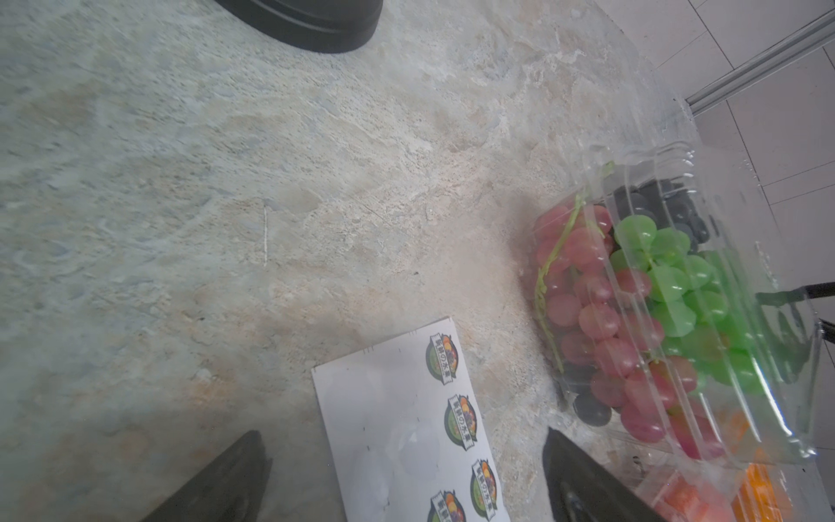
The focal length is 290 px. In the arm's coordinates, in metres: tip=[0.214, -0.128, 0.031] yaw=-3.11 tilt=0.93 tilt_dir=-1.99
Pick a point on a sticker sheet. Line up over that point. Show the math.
Sticker sheet: at (375, 407)
Where the gripper would land: (373, 429)
Gap right in the image ≈ 0.001 m
Gap up in the image ≈ 0.007 m
Image right, in the arm's axes = (cos(yaw), sin(yaw)) = (cos(-3.11), sin(-3.11)) = (-1.000, -0.032)
Image up, in the arm's axes = (-sin(yaw), cos(yaw)) = (0.032, -1.000)
Move = gap right × image right + gap up × image up = 0.001 × (-1.000, -0.032) + 0.007 × (0.032, -1.000) = (-0.001, -0.007) m
New position = tip + move = (0.214, -0.128) + (-0.001, -0.007) = (0.213, -0.135) m
Distance to move = √((-0.001)² + (-0.007)²) = 0.007 m
Lined up to begin with (within 0.02 m)? 0.007 < 0.02, so yes
